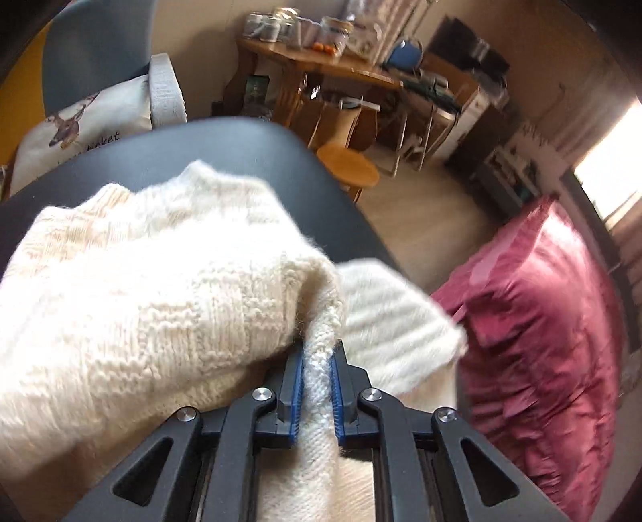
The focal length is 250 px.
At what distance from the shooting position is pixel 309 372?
94 mm

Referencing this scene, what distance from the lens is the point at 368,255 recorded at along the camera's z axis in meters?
0.224

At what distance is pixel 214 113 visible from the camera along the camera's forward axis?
88.2cm

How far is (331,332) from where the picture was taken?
105 mm

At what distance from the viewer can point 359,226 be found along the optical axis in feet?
0.789

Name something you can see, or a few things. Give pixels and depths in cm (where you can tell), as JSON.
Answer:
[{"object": "crimson cushion", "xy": [553, 321]}, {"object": "white pillow", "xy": [88, 124]}, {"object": "cream knitted sweater", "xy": [151, 304], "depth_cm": 7.0}]

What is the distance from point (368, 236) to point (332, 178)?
8.4cm

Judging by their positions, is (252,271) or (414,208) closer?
(252,271)

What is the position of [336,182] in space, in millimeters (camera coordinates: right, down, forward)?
(24, -112, 265)

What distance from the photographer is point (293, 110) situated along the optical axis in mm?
664

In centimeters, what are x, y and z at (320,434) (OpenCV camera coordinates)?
(0.2, 5.6, 7.9)

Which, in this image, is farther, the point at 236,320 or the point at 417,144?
the point at 417,144

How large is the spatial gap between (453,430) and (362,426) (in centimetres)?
2.8

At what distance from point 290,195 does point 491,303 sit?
45.0cm

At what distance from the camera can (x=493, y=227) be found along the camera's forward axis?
147.3cm

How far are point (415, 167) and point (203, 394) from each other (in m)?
1.718

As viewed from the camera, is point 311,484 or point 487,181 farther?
point 487,181

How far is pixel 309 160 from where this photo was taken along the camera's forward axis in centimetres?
26.9
